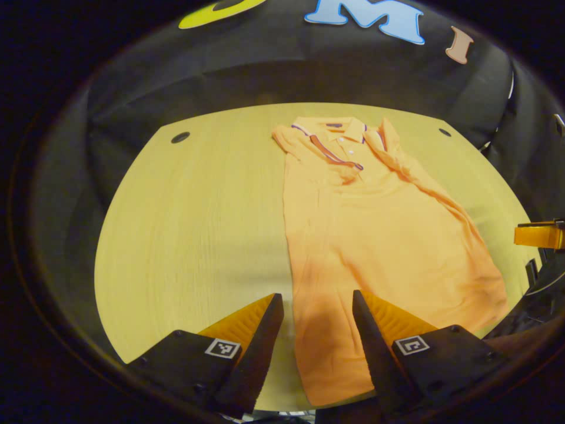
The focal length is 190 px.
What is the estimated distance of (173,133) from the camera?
1.534 ft

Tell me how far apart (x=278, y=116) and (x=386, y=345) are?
0.568 meters

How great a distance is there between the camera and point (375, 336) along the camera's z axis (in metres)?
0.070

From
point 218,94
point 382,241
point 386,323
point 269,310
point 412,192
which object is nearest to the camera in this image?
point 386,323

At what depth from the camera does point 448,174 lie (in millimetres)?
312

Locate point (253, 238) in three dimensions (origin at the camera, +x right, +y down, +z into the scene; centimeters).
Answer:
(-3.9, 4.0, 24.6)

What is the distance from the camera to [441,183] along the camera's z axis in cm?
29.5

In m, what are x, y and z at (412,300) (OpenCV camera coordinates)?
(0.157, 0.126, 0.168)

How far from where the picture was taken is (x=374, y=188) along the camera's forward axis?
0.288 m

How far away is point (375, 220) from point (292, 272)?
0.477 ft

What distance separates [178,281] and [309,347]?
188 mm

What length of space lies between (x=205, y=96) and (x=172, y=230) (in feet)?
1.667

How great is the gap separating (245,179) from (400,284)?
0.298 meters

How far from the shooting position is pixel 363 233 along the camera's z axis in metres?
0.235

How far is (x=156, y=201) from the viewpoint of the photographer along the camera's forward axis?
30.2cm

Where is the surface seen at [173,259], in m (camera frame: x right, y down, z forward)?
(-0.161, 0.075, 0.231)

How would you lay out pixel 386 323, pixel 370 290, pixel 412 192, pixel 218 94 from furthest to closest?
1. pixel 218 94
2. pixel 412 192
3. pixel 370 290
4. pixel 386 323

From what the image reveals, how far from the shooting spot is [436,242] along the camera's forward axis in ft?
0.695

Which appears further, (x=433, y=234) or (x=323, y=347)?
(x=433, y=234)

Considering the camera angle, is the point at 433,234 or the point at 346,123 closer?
the point at 433,234

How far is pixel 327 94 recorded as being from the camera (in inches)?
19.69

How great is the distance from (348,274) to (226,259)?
154 mm

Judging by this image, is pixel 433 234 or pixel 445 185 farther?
pixel 445 185
